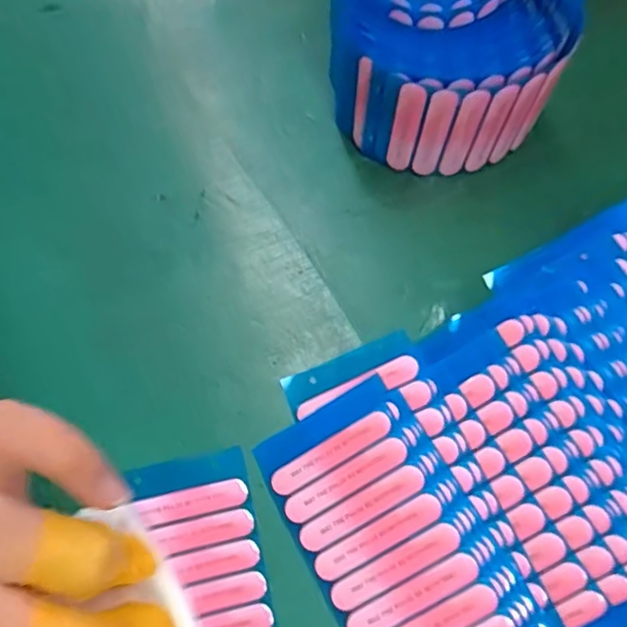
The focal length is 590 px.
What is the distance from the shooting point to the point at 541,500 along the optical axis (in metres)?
0.200

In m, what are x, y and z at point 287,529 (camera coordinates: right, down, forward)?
(-0.010, 0.082, 0.216)

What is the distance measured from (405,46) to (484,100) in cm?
3.6

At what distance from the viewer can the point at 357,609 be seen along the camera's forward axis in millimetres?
202

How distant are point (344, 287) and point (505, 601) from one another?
13.7 cm

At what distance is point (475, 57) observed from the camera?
23.2 centimetres

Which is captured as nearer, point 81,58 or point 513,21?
point 513,21

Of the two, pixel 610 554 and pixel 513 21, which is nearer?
pixel 610 554

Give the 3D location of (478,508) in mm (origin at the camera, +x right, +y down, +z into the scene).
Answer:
(59, 70, 205)

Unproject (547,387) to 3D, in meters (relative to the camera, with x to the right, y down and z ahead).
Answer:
(0.084, 0.027, 0.208)

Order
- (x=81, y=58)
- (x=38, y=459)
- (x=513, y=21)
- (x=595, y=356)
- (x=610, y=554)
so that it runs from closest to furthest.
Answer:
(x=38, y=459) < (x=610, y=554) < (x=595, y=356) < (x=513, y=21) < (x=81, y=58)

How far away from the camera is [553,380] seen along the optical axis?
8.18 inches

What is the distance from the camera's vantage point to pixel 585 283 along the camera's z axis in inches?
8.92

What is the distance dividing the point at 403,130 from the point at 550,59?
0.059m

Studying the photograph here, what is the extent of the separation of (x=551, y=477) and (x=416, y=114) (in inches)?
5.74

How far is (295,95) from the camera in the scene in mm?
293

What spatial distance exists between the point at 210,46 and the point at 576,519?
263 mm

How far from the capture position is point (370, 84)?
0.778 feet

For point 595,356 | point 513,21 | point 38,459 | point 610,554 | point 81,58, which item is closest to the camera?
point 38,459

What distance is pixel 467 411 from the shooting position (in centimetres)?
21.5

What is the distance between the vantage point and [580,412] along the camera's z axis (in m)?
0.203

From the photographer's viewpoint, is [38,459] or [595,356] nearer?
[38,459]

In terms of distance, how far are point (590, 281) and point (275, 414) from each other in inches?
5.21
